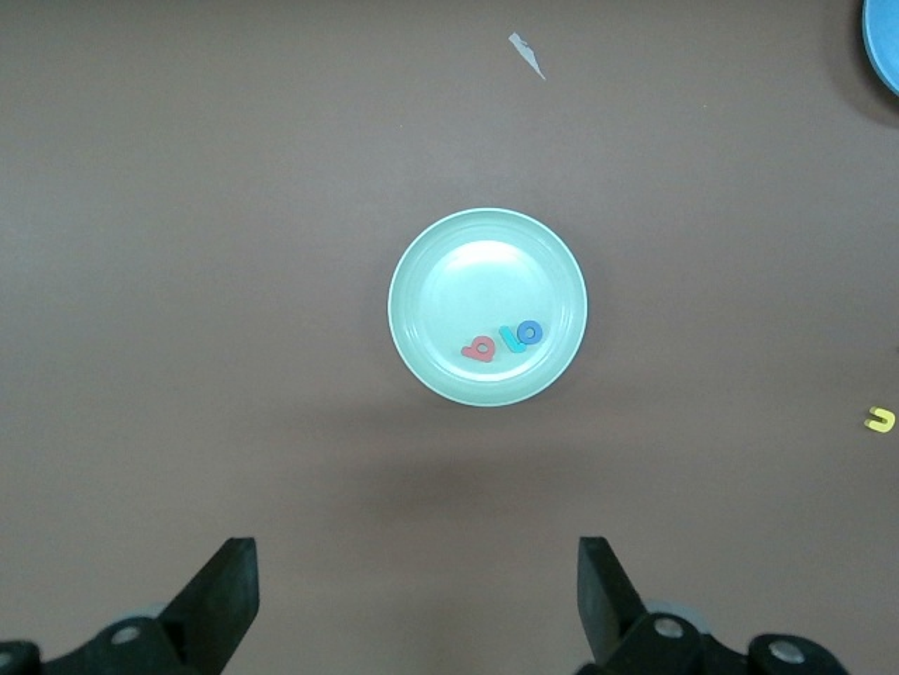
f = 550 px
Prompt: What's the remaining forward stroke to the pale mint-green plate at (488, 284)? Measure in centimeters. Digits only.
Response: 40.2

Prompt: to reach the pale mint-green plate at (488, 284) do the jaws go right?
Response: yes

